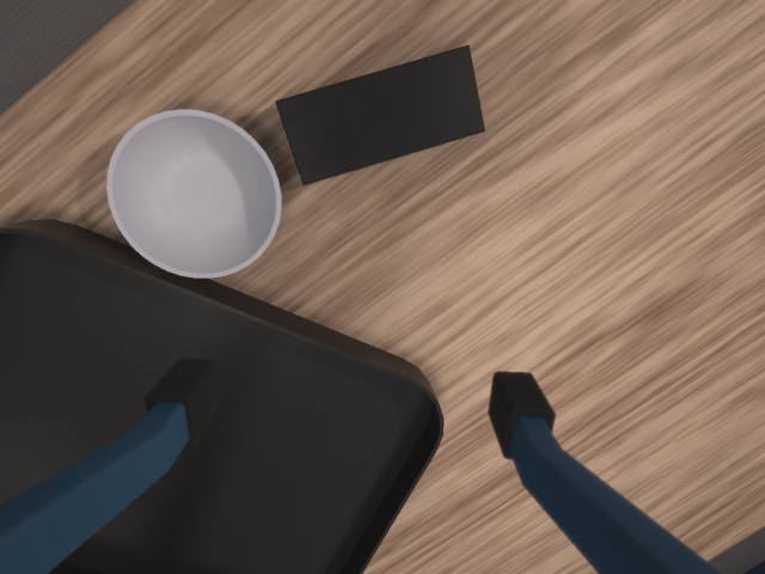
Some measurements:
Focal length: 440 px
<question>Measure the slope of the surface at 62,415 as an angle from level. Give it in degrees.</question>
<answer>0</answer>
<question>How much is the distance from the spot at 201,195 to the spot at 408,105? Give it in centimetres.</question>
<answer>14</answer>
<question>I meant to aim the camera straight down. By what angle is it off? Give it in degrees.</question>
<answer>19</answer>
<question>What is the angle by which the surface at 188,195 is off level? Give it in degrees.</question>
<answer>0</answer>
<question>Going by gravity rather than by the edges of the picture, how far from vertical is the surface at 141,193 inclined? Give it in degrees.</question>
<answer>43</answer>
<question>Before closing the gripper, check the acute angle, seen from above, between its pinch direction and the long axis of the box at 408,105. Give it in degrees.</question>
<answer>18</answer>
